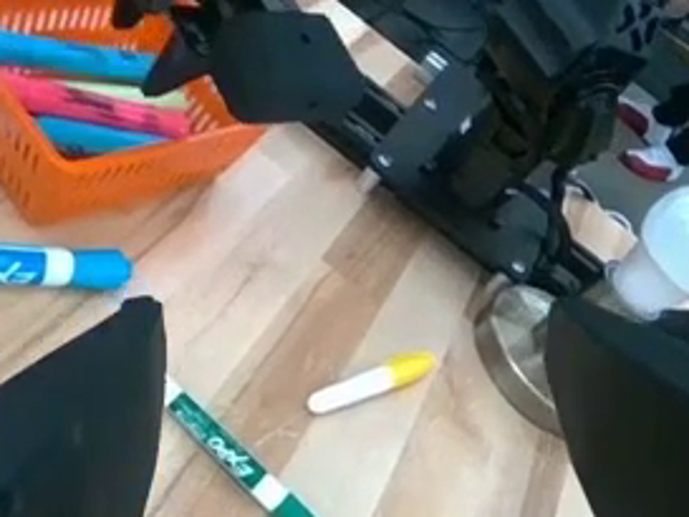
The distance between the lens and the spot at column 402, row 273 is 49.2 centimetres.
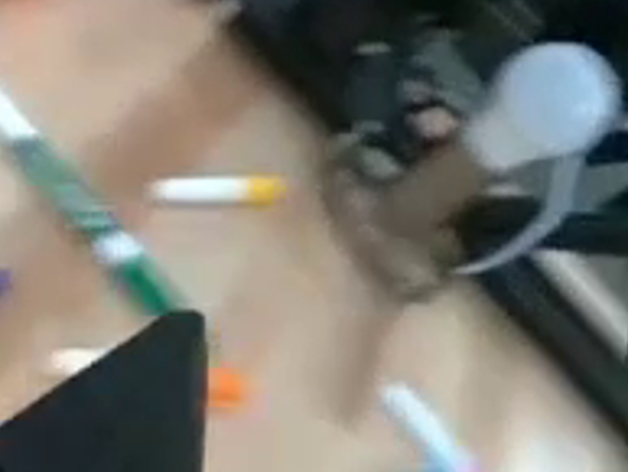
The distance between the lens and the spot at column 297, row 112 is 60.8 centimetres.
